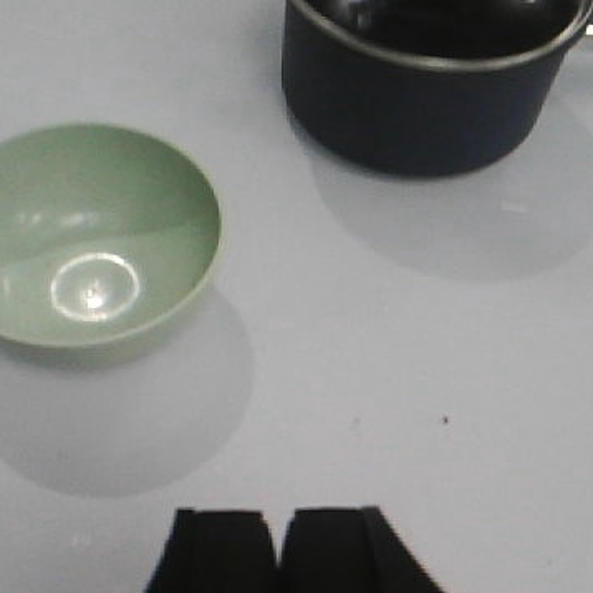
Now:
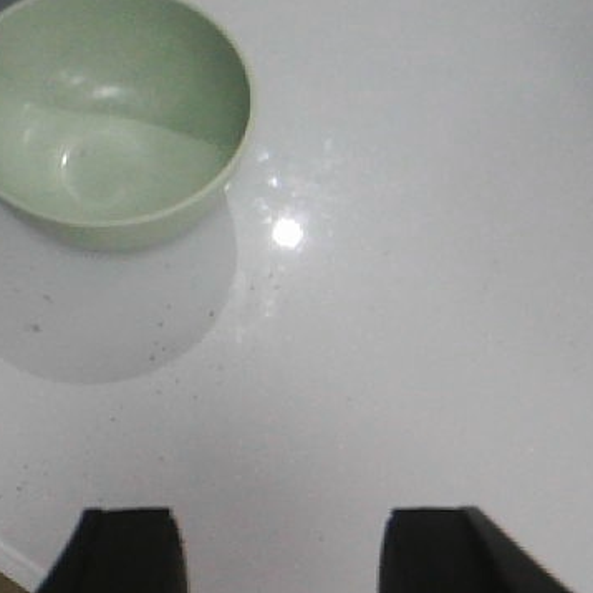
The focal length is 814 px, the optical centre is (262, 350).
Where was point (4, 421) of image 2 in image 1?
out of view
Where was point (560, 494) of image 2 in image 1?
[287, 466]
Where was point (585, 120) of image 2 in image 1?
[211, 140]
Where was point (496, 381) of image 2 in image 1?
[201, 390]
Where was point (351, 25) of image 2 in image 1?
out of view
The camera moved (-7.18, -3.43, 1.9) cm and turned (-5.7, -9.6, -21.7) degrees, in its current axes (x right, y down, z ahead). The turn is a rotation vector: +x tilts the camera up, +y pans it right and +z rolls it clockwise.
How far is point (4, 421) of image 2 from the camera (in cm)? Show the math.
Same point in image 1: out of view, so can't triangulate
Depth by eye ≈ 36.2 cm
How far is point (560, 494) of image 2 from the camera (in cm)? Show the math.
Same point in image 1: (287, 466)
Lens distortion: small
Without the rotation = (287, 466) rotated by (5.7, 9.6, 21.7) degrees = (391, 414)
Shift in x = 391 - 560 = -169 px
Pixels from centre = 391 - 262 = 129 px
Depth = (focal length * move right - pixels from centre * move ahead) / shift = (814 * (-7.18) - 129 * 1.9) / (-169) = (-5844.52 - 245.1) / (-169) = -6089.62 / (-169) = 36.0 cm
